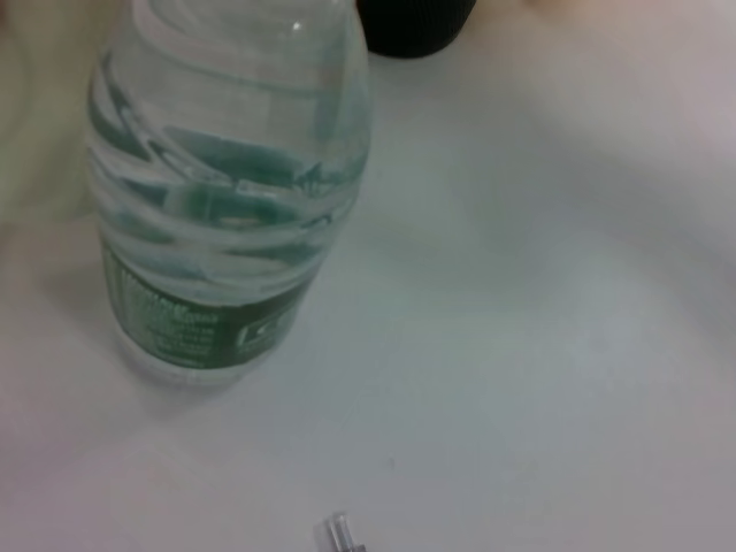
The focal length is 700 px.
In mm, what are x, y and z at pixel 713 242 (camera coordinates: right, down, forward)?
(163, -17, 327)

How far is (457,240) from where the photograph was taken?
28.8cm

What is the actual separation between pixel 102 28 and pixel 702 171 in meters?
0.28

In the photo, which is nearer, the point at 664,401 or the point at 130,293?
the point at 130,293

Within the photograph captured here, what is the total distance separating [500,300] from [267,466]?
0.11 meters

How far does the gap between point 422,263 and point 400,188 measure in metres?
0.04

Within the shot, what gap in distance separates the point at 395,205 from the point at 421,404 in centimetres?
8.3

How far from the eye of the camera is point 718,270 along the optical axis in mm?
320

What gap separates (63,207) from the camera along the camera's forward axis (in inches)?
9.78

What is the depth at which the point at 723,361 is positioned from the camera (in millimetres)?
299

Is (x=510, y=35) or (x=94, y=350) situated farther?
(x=510, y=35)

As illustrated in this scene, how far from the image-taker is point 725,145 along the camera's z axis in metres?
0.36

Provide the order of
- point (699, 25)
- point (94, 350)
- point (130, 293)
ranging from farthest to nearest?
point (699, 25) → point (94, 350) → point (130, 293)

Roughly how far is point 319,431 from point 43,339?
0.10 meters

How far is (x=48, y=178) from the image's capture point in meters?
0.25

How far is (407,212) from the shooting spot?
28.8 centimetres

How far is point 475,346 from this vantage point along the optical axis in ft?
0.89

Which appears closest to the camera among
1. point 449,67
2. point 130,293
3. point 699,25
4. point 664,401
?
point 130,293

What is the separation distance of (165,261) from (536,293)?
0.584 feet

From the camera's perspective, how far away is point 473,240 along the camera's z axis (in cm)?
29.0

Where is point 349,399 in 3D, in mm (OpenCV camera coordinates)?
(-4, 43, 248)

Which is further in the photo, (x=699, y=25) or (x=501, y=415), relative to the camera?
(x=699, y=25)

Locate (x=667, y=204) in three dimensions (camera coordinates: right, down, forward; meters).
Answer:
(0.143, -0.035, 0.329)
